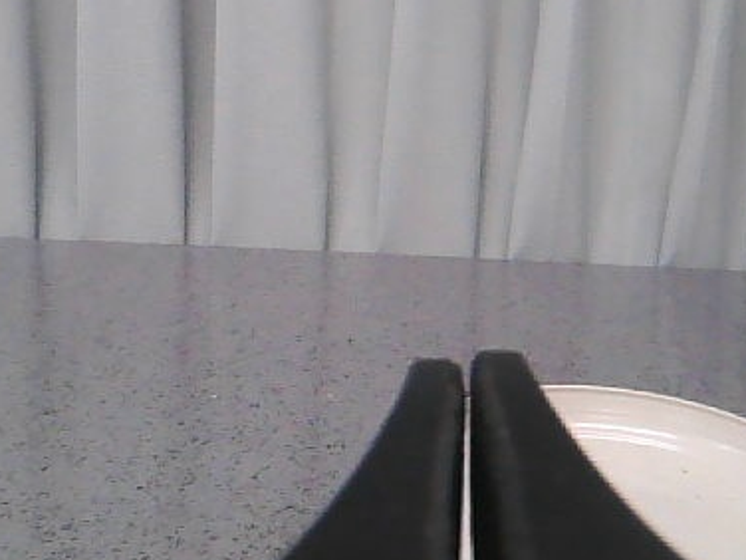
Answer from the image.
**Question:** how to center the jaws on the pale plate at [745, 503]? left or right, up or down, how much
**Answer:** right 124 millimetres, then down 216 millimetres

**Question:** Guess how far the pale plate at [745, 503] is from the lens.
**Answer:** 425 millimetres

